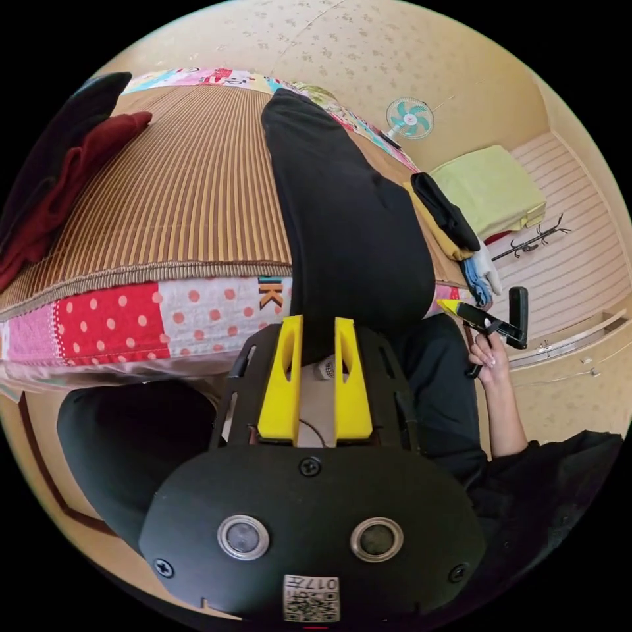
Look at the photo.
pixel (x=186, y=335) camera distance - 6.2 in
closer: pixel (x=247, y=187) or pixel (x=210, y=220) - pixel (x=210, y=220)
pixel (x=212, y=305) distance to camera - 6.6 in
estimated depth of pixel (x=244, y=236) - 7.3 in
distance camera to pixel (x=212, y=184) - 7.1 in
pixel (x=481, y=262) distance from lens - 24.1 in
